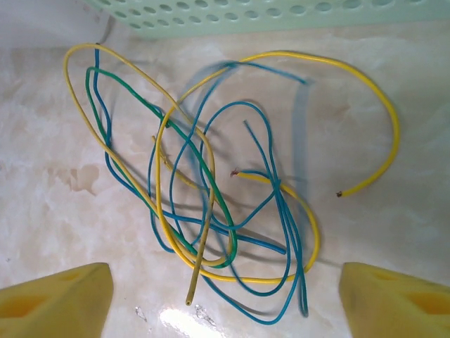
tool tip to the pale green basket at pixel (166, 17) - 18.8 cm.
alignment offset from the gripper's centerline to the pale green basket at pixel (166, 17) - Left by 4.3 cm, up by 8.6 cm.
